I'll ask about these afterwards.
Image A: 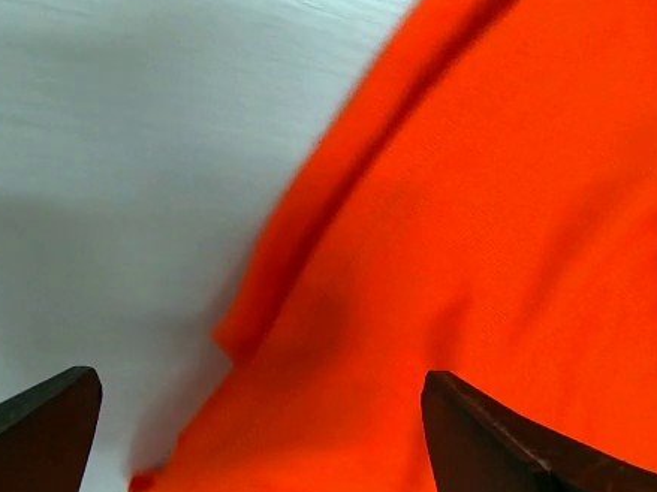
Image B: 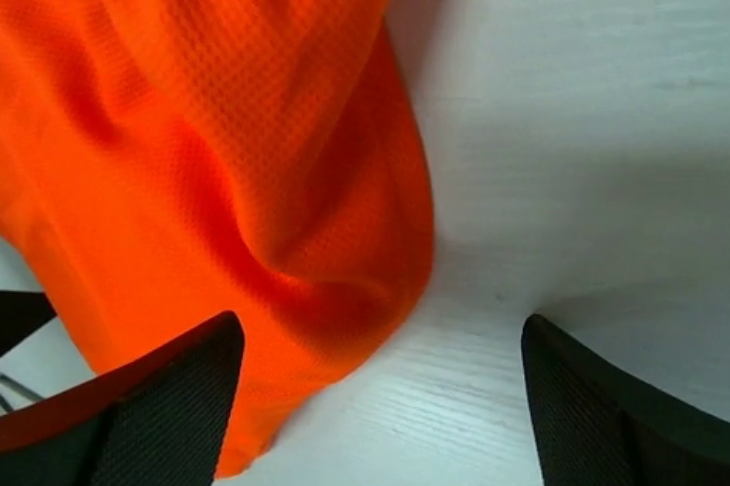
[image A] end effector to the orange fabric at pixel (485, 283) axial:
5.6 cm.
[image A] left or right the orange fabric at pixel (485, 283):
Right.
